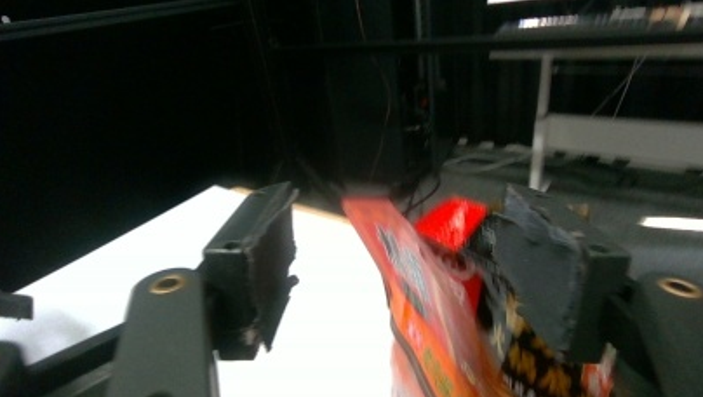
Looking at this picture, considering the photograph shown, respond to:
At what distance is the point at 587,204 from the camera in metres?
1.61

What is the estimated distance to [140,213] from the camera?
1.32 metres

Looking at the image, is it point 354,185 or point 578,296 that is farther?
point 354,185

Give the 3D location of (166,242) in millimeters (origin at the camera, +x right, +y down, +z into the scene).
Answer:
(-310, 74, 635)

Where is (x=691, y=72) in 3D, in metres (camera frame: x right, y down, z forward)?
(1.326, -0.492, 1.439)

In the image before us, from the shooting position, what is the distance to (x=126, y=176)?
49.45 inches

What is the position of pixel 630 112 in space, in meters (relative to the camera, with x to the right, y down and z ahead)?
(1.200, -0.370, 1.589)

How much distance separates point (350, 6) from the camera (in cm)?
142.5

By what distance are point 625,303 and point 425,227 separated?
0.587ft

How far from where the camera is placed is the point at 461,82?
7.014ft

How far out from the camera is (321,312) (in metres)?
0.45

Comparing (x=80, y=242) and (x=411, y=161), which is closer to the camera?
(x=80, y=242)

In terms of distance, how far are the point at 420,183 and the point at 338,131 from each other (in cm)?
64.1

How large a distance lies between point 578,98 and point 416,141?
0.78m

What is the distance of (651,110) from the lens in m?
1.55

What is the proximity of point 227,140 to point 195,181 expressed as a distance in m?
0.22

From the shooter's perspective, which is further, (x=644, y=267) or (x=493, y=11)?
(x=493, y=11)

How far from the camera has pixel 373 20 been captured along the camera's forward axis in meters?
1.45

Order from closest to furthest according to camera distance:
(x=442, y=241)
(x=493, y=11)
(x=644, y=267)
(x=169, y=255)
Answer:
(x=442, y=241) < (x=169, y=255) < (x=644, y=267) < (x=493, y=11)

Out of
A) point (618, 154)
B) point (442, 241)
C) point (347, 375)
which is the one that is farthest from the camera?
point (618, 154)

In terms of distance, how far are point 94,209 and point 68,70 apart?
41.7 cm

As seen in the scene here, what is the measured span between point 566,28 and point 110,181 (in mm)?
1516

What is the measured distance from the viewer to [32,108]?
1.02m
